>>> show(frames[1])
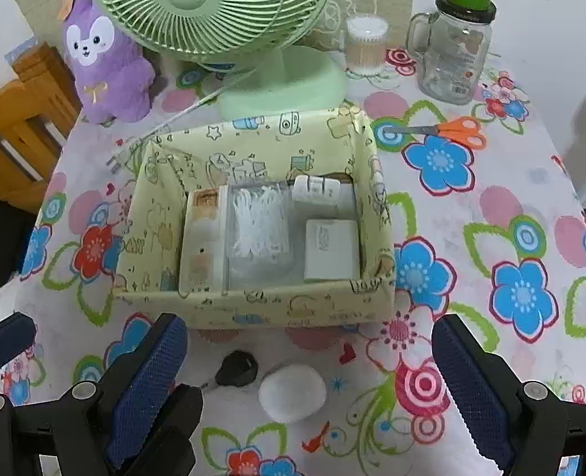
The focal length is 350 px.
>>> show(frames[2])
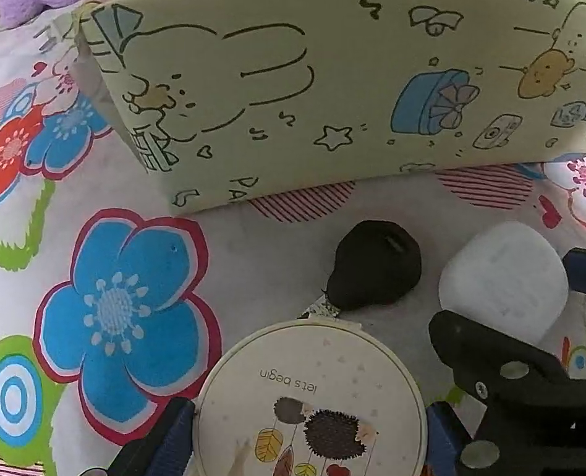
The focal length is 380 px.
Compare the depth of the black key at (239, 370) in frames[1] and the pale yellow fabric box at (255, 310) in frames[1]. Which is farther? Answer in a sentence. Between the black key at (239, 370) in frames[1] and the pale yellow fabric box at (255, 310) in frames[1], the greater distance from the camera belongs to the black key.
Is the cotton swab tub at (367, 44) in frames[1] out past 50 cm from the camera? no
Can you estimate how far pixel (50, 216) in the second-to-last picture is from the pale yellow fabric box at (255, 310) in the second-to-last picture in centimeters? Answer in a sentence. distance from the pale yellow fabric box at (255, 310) in the second-to-last picture to pixel (50, 216) in the second-to-last picture is roughly 35.8 cm
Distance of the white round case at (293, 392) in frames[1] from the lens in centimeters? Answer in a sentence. The camera sees the white round case at (293, 392) in frames[1] at a depth of 25.5 cm.
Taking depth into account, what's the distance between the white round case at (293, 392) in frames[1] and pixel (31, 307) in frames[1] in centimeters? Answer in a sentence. The vector from the white round case at (293, 392) in frames[1] to pixel (31, 307) in frames[1] has a length of 33.6 cm.
